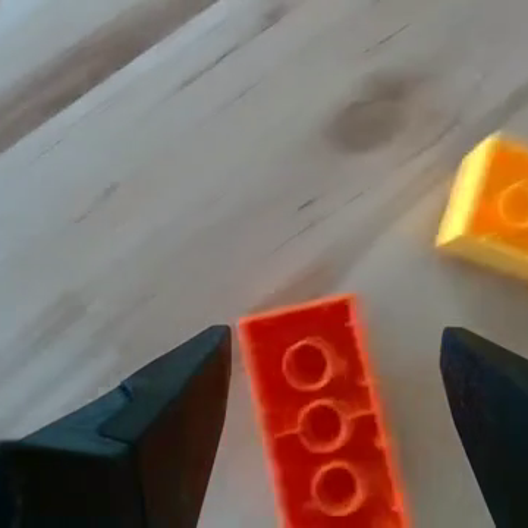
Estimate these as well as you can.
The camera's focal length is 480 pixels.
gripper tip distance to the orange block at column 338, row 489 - 4 cm.
